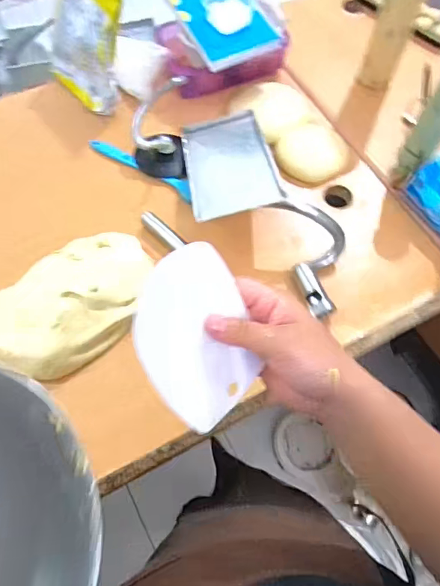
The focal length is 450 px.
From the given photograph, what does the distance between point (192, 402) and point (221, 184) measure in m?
0.431

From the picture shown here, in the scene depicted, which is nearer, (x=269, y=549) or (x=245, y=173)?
(x=269, y=549)

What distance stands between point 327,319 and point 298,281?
0.227ft

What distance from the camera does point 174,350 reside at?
0.997 feet

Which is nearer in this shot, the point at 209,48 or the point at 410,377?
the point at 209,48

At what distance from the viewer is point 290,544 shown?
39.0 centimetres

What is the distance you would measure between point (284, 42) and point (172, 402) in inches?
26.95

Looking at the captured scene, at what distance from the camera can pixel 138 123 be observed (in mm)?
736

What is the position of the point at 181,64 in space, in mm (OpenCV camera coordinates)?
(-69, -412, 820)

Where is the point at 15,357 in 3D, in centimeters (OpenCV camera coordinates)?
(-26.8, 8.5, 59.5)

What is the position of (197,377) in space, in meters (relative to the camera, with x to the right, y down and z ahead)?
(-0.015, 0.057, 0.310)

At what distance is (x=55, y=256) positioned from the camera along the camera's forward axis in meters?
0.665

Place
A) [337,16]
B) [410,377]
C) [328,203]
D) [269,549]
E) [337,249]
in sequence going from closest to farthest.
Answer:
1. [269,549]
2. [337,249]
3. [328,203]
4. [337,16]
5. [410,377]

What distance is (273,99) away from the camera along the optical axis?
807 mm

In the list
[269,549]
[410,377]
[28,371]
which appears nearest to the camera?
[269,549]

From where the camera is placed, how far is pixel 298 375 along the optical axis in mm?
309

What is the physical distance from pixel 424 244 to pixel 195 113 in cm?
45.7

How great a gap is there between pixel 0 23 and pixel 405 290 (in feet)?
3.412

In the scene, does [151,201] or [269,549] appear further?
[151,201]

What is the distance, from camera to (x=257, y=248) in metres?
0.705

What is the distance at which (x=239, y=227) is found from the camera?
728 mm

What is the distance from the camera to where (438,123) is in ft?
2.157

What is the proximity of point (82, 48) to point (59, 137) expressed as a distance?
151 millimetres
